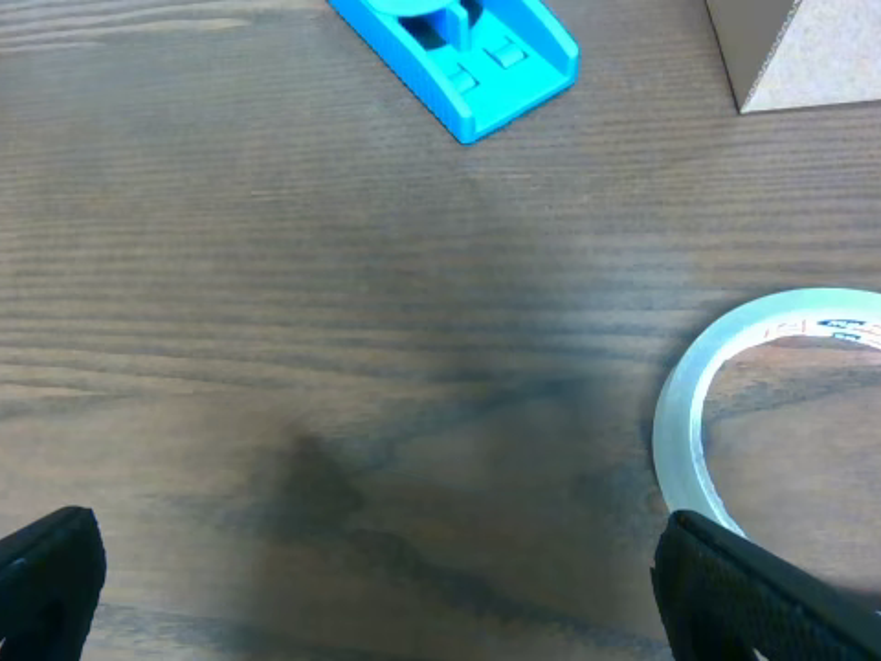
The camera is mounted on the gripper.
Does nudging the tape roll seen at column 865, row 318 on its left side, as the camera sees it, move it farther or closer, relative to the blue plastic block seen at column 481, row 54?
Farther.
Imagine showing someone this image flipped left-to-right; which object would they see farther right, the tape roll seen at column 865, row 318 or the blue plastic block seen at column 481, row 54?
The blue plastic block.
